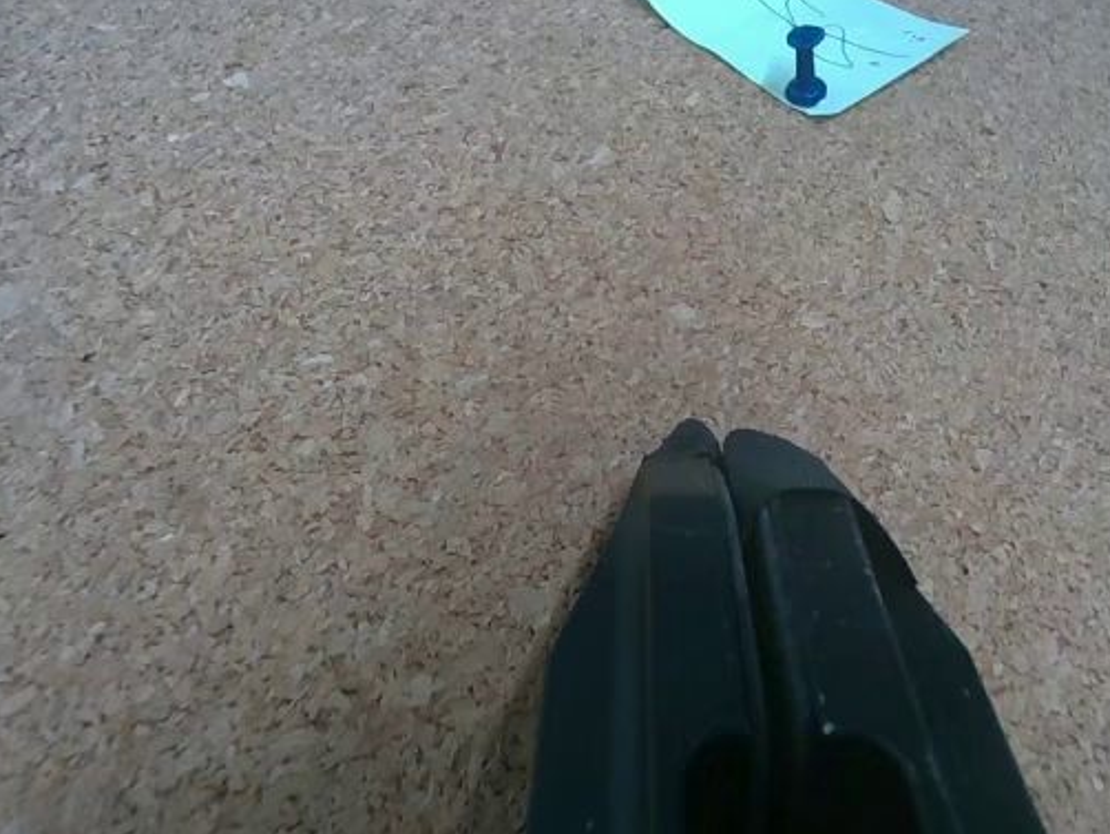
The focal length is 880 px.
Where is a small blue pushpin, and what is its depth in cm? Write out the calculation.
Pixel: (805, 91)
Opposite edges: (805, 25), (805, 107)
Size in the image = 107 - 25 = 82 px
Actual size ≈ 1.4 cm
Distance from the camera = focal length * actual size / size in the image = 880 * 1.4 / 82 = 15.0 cm
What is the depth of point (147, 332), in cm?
10.8
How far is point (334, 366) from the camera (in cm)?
10.8
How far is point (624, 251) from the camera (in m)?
0.128
